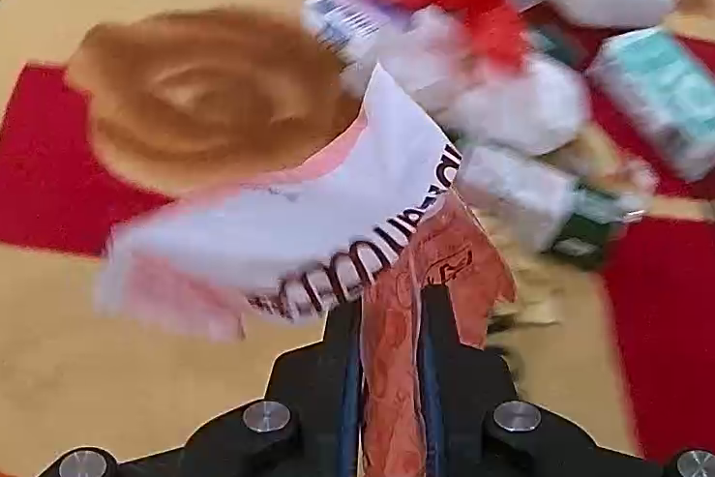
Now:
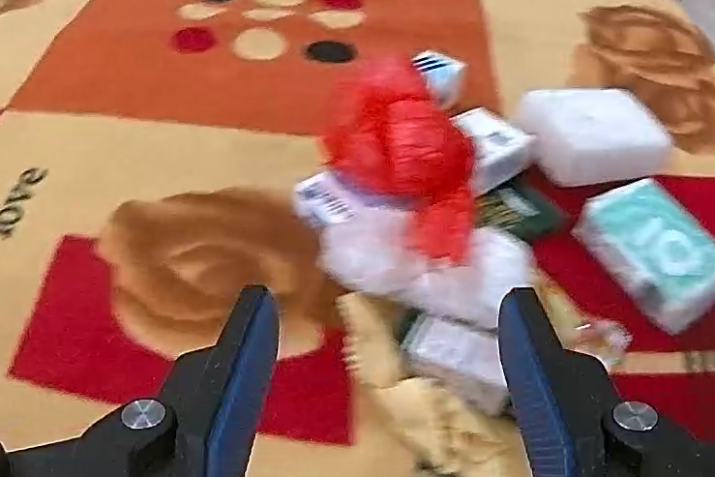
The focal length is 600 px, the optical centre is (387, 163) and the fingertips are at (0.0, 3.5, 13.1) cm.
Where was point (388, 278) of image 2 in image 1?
[428, 94]
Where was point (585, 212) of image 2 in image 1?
[604, 51]
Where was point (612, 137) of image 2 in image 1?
out of view
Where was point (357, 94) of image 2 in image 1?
out of view
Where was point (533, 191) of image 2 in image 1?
[548, 26]
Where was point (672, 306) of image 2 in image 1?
[694, 151]
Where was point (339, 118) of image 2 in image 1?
out of view
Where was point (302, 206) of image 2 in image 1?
[315, 21]
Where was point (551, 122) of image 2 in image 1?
out of view
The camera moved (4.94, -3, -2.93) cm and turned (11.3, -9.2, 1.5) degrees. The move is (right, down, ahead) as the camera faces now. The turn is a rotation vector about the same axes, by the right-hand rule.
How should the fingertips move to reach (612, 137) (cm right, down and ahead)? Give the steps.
Match in image 1: out of view, so can't triangulate
Depth by eye ≈ 31.4 cm
Right of the camera ≈ 12.5 cm
Down from the camera ≈ -1.4 cm
From the fingertips = (right, down, depth) - fingertips = (12.5, -1.4, 31.4) - (0.0, 3.5, 13.1) = (12.5, -4.9, 18.3) cm
Is that point where the fingertips would close? no
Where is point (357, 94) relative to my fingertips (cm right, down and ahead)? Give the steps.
Match in image 1: out of view, so can't triangulate
Depth by eye ≈ 26.6 cm
Right of the camera = (x - centre x) * depth / focal length = (357 - 387) * 26.6 / 600 = -1.3 cm
Down from the camera = (y - centre y) * depth / focal length = (94 - 163) * 26.6 / 600 = -3.1 cm
From the fingertips = (right, down, depth) - fingertips = (-1.3, -3.1, 26.6) - (0.0, 3.5, 13.1) = (-1.3, -6.6, 13.5) cm
Is that point where the fingertips would close? no
